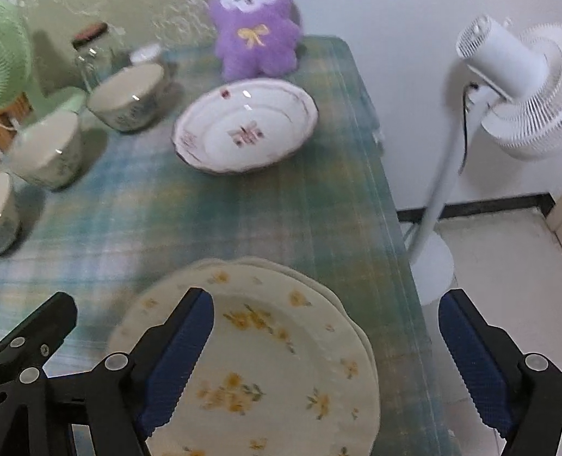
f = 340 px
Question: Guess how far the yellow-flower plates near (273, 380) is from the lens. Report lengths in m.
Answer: Looks like 0.226m.

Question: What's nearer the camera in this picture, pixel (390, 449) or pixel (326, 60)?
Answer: The nearer one is pixel (390, 449).

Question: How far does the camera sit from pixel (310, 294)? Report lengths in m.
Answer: Pixel (310, 294) sits about 0.239m away.

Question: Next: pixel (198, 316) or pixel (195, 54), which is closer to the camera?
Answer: Pixel (198, 316), it seems.

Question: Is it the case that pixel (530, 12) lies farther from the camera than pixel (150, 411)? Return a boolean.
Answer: true

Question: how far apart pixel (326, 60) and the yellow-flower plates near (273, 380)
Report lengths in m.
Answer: About 0.483m apart.

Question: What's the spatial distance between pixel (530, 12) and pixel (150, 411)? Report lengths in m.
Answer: roughly 0.852m

